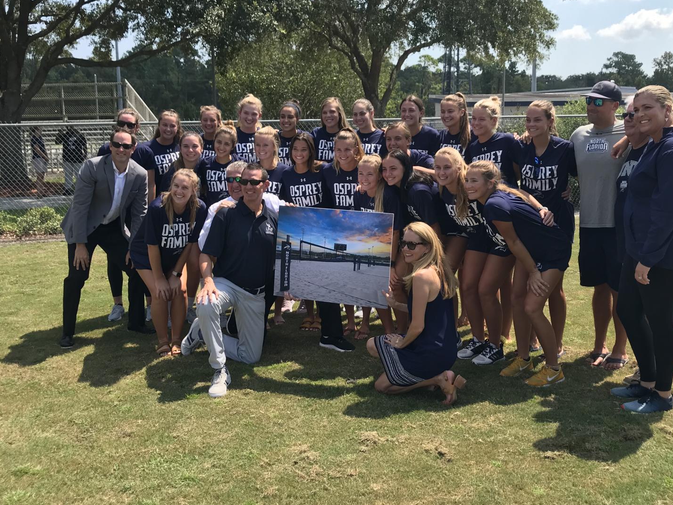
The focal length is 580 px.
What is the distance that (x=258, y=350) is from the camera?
5.36m

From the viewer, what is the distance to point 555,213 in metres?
5.13

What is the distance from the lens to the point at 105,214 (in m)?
5.87

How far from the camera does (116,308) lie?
6740 mm

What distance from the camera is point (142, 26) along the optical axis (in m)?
19.2

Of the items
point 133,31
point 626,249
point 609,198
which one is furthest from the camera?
point 133,31

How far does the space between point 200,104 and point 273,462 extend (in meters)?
44.7

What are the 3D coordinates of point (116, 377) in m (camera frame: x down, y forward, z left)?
(1.07, 5.01, 1.89)

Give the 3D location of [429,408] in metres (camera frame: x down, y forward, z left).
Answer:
(1.16, 4.31, -0.69)

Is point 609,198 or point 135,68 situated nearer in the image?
point 609,198

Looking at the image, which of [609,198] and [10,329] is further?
[10,329]

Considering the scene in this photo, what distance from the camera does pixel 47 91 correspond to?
95.8ft

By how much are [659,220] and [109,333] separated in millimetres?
5219

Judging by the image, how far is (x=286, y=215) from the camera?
211 inches

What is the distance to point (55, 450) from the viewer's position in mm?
3768

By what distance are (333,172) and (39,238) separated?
802cm

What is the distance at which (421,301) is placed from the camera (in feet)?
14.1

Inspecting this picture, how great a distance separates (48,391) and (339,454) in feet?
8.37

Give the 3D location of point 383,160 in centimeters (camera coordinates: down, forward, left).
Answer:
(-83, 524, -42)

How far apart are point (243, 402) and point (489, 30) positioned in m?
22.2

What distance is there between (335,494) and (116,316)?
4.28m

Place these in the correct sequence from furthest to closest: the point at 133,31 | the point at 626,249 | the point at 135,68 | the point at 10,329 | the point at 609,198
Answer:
the point at 135,68 > the point at 133,31 > the point at 10,329 > the point at 609,198 > the point at 626,249

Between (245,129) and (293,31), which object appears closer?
(245,129)
